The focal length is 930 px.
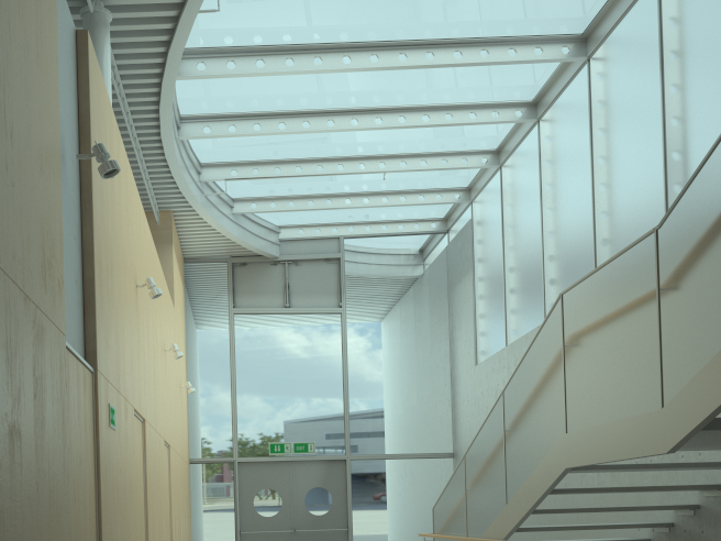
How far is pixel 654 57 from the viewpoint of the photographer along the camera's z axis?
935 centimetres

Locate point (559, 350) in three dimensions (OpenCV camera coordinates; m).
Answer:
(1.44, 0.58, 6.81)

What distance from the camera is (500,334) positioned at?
1399 cm

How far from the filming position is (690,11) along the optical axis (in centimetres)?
869

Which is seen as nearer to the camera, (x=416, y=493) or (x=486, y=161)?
(x=486, y=161)

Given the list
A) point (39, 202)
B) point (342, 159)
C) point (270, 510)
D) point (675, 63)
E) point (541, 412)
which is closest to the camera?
point (39, 202)

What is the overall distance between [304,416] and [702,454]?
9569 millimetres

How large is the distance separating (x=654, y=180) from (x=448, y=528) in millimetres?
4111

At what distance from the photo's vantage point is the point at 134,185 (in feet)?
28.2

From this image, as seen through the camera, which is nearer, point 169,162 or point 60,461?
point 60,461

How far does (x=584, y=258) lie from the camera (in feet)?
35.5

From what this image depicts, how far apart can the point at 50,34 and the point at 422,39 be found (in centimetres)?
635

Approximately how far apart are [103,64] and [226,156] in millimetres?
5464

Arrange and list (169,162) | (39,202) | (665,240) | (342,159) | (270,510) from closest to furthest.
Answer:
(39,202), (665,240), (169,162), (342,159), (270,510)

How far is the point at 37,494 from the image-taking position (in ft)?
12.3

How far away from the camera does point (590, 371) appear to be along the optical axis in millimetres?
6204

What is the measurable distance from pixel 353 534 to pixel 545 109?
781 centimetres

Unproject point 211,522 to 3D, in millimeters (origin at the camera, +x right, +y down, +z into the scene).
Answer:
(-2599, 4313, 15729)

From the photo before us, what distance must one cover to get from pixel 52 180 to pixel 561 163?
8139mm

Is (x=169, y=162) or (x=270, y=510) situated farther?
(x=270, y=510)

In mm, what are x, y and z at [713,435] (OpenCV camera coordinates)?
(2029, 936, 5307)

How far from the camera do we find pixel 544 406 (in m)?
7.08

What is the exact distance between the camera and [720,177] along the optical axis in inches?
186
